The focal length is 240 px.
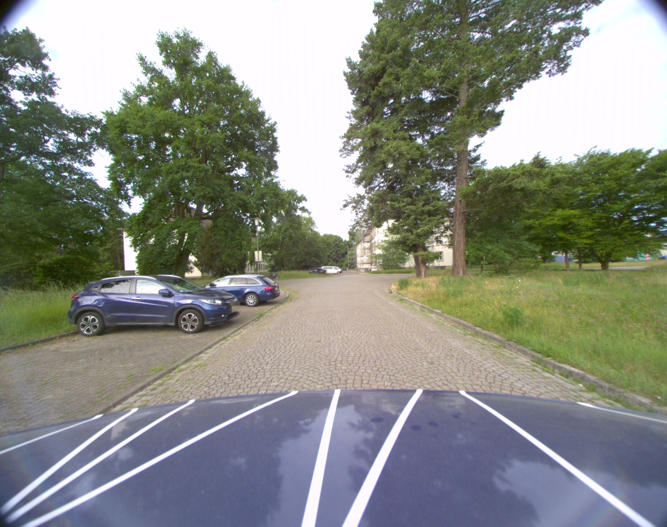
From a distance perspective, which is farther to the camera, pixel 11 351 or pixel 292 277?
pixel 292 277

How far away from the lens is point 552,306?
6.16m

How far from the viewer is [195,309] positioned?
255 inches

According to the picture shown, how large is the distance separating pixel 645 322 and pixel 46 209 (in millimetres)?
27535

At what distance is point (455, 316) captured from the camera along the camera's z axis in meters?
7.27

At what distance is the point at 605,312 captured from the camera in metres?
5.78

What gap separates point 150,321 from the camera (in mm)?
6430

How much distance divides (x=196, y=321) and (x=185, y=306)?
487 millimetres

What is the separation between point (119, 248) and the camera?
180ft

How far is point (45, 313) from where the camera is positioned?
7.29 meters

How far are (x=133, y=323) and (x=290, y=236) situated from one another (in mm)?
58231

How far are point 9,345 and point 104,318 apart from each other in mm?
1811

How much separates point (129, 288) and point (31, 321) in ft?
7.06

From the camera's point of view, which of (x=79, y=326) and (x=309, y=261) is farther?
(x=309, y=261)

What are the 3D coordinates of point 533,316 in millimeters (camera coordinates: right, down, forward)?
(4741, 1245, 5617)

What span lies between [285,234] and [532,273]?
50.4m

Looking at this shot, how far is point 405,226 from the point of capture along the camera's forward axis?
18.2 meters

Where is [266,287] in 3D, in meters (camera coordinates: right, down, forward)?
(-3.08, 1.11, 11.35)

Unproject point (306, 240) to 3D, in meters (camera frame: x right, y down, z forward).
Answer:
(-6.71, -5.83, 62.68)

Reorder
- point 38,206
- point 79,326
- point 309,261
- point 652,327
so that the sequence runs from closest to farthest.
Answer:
point 652,327
point 79,326
point 38,206
point 309,261

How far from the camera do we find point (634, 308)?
230 inches

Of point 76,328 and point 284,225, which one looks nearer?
point 76,328

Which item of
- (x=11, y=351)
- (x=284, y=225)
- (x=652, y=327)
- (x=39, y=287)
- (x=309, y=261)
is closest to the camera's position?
(x=652, y=327)
